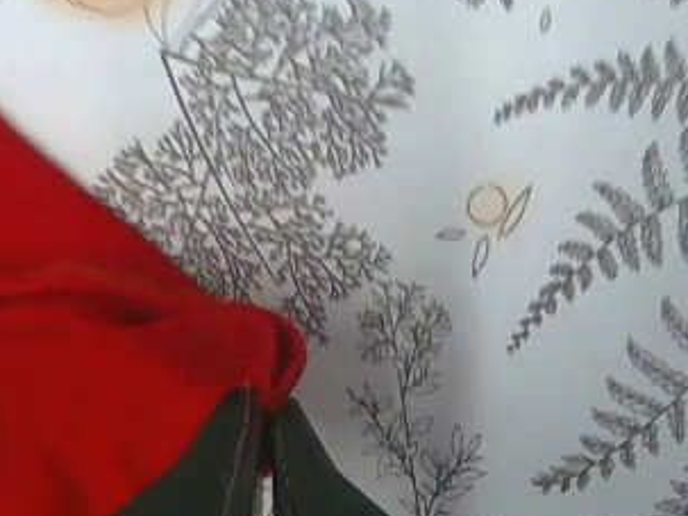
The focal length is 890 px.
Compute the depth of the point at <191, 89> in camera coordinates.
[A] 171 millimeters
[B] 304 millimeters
A
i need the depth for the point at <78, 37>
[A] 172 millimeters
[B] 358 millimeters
A
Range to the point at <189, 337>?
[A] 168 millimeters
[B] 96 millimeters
A
